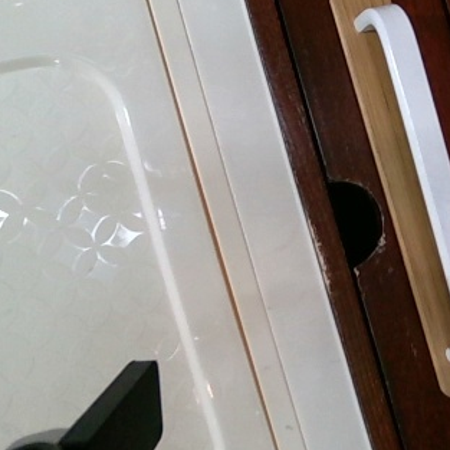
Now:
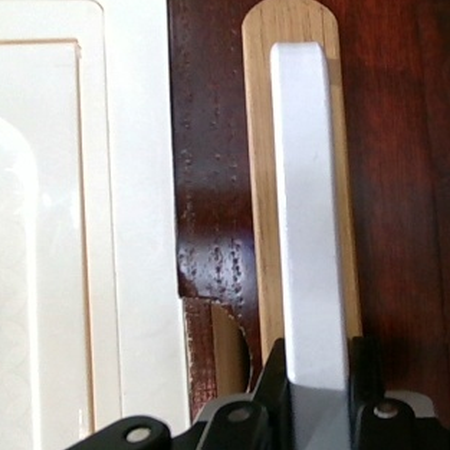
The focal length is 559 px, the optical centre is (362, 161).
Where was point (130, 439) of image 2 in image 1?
on the gripper
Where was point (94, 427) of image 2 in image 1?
[247, 346]
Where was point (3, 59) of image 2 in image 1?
out of view
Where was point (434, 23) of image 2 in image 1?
out of view
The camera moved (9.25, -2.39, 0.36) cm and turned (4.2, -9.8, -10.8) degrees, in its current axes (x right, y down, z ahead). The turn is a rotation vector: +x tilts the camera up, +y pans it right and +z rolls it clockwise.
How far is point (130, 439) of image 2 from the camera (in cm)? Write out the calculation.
In image 1: it moves with the camera, so can't triangulate
Estimated depth ≈ 10.5 cm
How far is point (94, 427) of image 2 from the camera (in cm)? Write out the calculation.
In image 1: (247, 346)
Lens distortion: small
With the camera's turn undone = (247, 346) rotated by (-4.2, 9.8, 10.8) degrees = (306, 371)
Parallax in x = 306 − 94 = 212 px
Pixels from centre = 306 − 362 = -56 px
Depth = (focal length × move right − pixels from centre × move ahead) ÷ parallax = (559 × 9.25 − (-56) × 0.36) ÷ 212 = (5170.75 − (-20.16)) ÷ 212 = 5190.91 ÷ 212 = 24.5 cm
